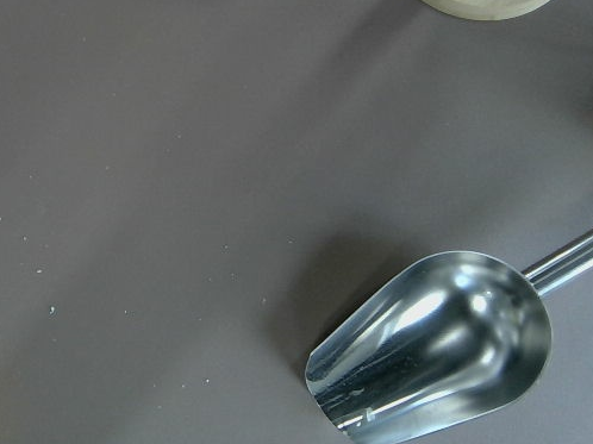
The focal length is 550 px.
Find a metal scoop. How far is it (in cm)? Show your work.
Position in the image: (449, 343)
Edge pixels: (436, 255), (490, 411)
Apparent size = √((490 − 436)² + (411 − 255)²) = 165 px
True size ≈ 9.7 cm
Depth = focal length × true size ÷ apparent size = 550 × 9.7 ÷ 165 = 32.3 cm
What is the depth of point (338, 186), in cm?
38.0
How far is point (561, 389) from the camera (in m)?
0.359
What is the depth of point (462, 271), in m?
0.339
